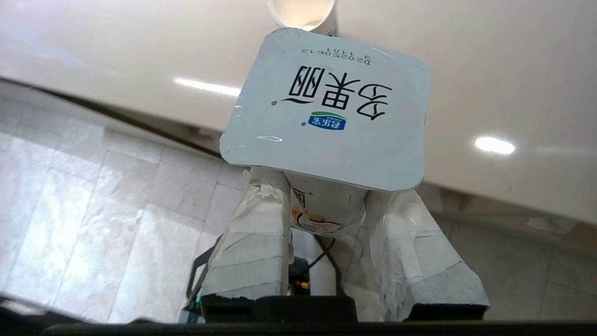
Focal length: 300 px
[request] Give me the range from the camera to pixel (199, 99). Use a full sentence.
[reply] Pixel (199, 99) has a depth from the camera of 0.40 meters.
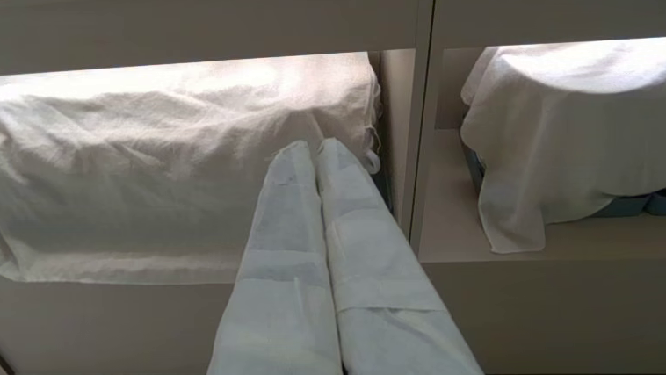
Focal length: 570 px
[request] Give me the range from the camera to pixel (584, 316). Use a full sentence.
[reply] Pixel (584, 316) has a depth from the camera of 1.06 meters.
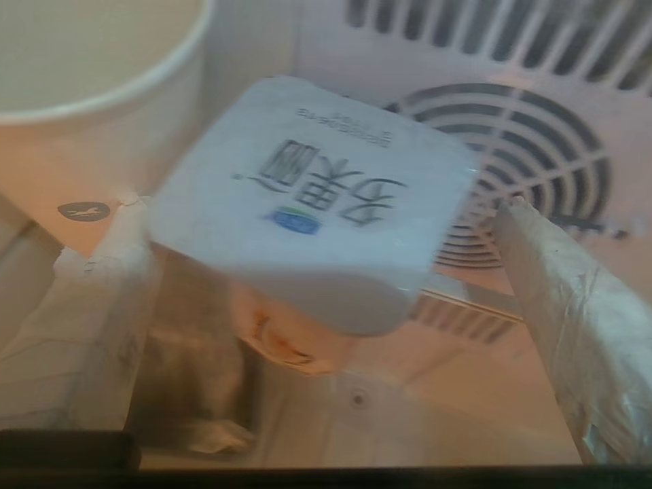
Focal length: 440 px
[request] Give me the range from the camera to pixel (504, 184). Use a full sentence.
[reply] Pixel (504, 184) has a depth from the camera of 0.15 meters.
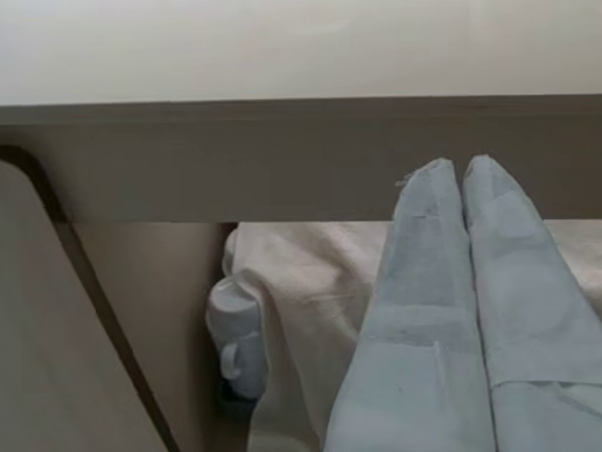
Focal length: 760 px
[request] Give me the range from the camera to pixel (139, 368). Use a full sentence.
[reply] Pixel (139, 368) has a depth from the camera of 0.67 meters.
